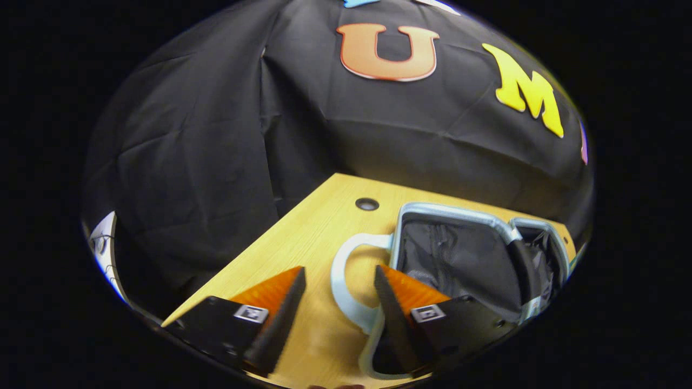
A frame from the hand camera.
[INFO] the surface at (339,136) observed depth: 412 mm
[INFO] distance between the surface at (339,136) and the surface at (386,300): 408 mm
[INFO] sensor-to-surface at (311,181) distance: 492 mm
